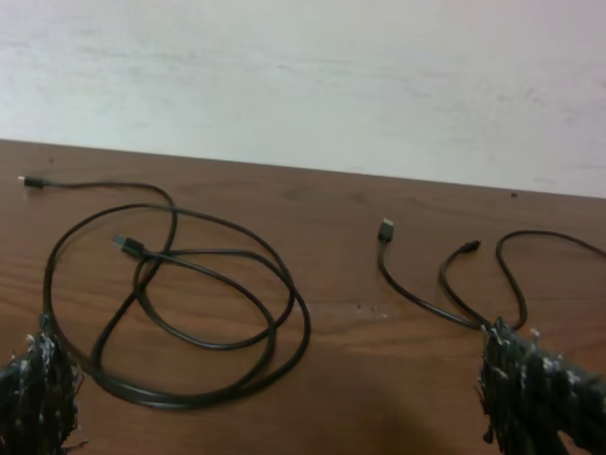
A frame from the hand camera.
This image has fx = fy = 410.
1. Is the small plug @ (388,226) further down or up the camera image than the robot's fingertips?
Up
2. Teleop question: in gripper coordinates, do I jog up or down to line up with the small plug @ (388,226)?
Down
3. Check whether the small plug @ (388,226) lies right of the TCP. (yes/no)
Yes
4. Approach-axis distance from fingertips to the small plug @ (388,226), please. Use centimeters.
36.0 centimeters
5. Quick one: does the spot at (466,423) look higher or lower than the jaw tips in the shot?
Lower
